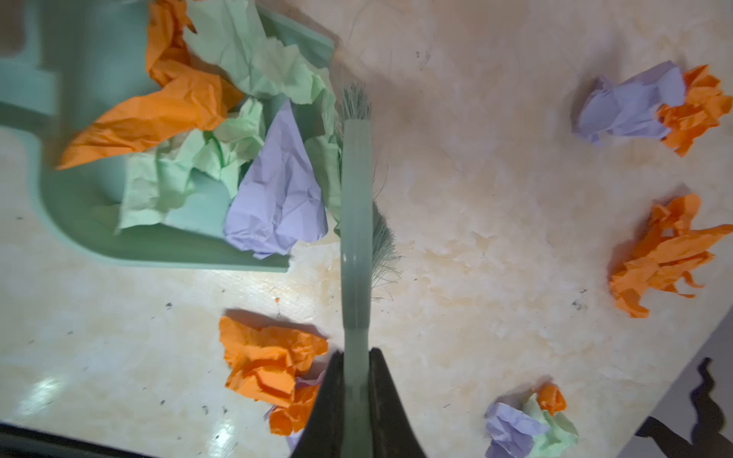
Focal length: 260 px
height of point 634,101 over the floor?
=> 1.4 inches
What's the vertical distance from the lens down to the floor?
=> 7.4 inches
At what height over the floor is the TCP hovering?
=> 4.3 inches
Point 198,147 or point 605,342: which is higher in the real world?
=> point 198,147
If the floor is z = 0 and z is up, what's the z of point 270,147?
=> 1.4 inches
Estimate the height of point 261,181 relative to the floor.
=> 1.3 inches
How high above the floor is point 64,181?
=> 1.0 inches
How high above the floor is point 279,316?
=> 0.0 inches
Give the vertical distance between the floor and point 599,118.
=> 0.8 inches
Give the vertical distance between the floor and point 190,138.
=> 1.2 inches
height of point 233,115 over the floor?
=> 0.9 inches
